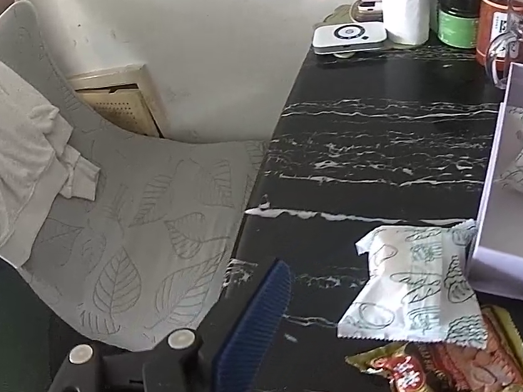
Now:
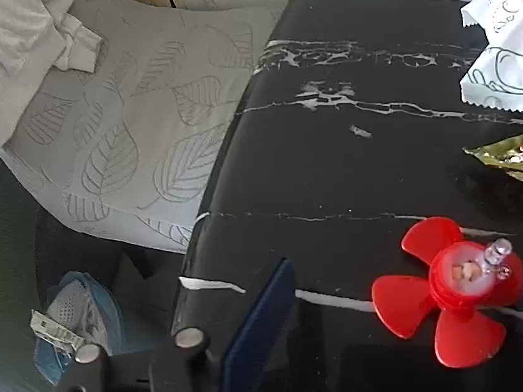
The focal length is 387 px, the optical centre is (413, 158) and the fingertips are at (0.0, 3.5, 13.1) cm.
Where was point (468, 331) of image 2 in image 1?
out of view
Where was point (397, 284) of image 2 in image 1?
out of view
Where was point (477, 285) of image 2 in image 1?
out of view
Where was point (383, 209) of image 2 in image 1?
[304, 387]
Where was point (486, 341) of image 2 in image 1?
out of view
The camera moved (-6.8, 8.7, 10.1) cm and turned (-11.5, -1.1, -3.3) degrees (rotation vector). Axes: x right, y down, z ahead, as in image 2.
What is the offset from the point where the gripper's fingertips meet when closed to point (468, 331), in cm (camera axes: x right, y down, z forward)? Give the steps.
Match in image 1: out of view, so can't triangulate
Depth ≈ 12.5 cm
Right of the camera ≈ 1.9 cm
Down from the camera ≈ 6.1 cm
From the fingertips = (right, down, depth) - fingertips = (1.9, 6.1, 12.5) - (0.0, 3.5, 13.1) = (1.9, 2.6, -0.6) cm
Would the fingertips close on that exact spot? no
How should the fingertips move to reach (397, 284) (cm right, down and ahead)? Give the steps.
Match in image 1: out of view, so can't triangulate
Depth ≈ 13.4 cm
Right of the camera = (x - centre x) · depth / focal length = (397 - 413) · 13.4 / 387 = -0.6 cm
Down from the camera = (y - centre y) · depth / focal length = (284 - 158) · 13.4 / 387 = 4.4 cm
From the fingertips = (right, down, depth) - fingertips = (-0.6, 4.4, 13.4) - (0.0, 3.5, 13.1) = (-0.6, 0.9, 0.3) cm
Would the fingertips close on that exact spot? maybe
